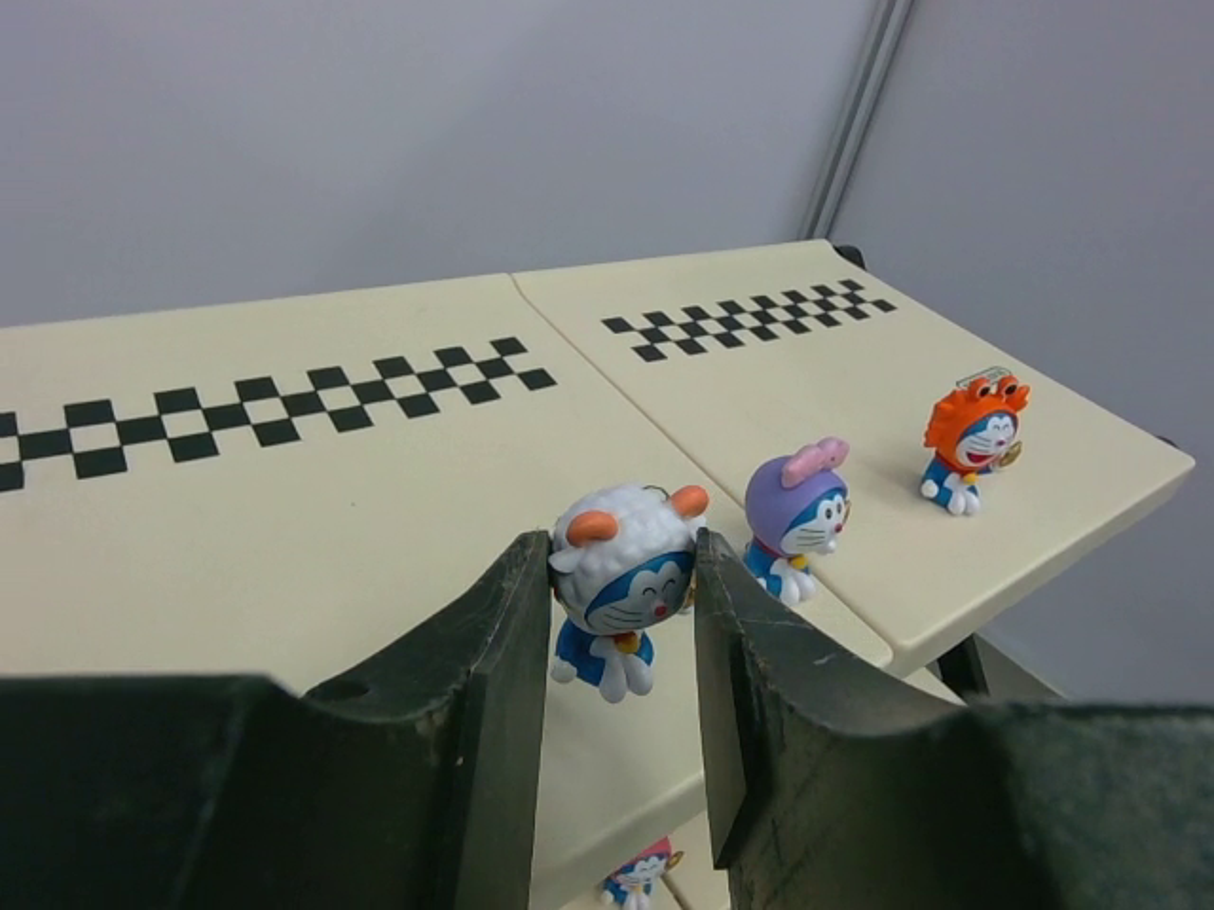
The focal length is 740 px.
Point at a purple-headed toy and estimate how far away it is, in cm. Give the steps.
Position in the image: (799, 507)
Edges: (747, 520), (844, 523)
Size in pixels = sqrt((844 - 747)**2 + (523 - 520)**2) = 97 px
Physical size ~ 2.6 cm
Distance = focal length * physical size / size in pixels = 740 * 2.6 / 97 = 19.8 cm
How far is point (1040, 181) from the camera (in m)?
0.712
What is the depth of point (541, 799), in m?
0.051
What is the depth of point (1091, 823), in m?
0.030
